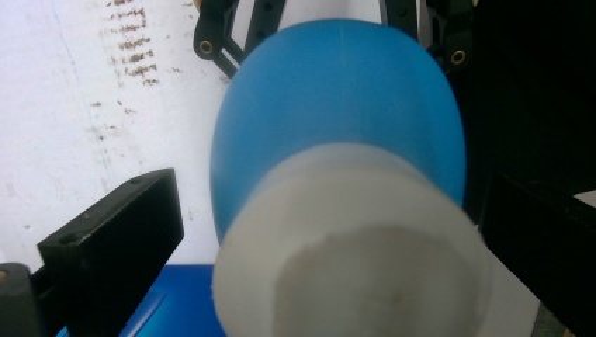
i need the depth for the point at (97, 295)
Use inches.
Around 2.4 in.
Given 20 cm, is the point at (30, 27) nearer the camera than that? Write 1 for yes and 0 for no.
0
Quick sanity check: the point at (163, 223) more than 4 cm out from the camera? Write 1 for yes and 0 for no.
1
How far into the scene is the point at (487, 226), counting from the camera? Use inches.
About 3.3 in.
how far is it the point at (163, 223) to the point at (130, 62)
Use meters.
My estimate is 0.236 m.
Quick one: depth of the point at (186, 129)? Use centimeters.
The depth is 28.2 cm.
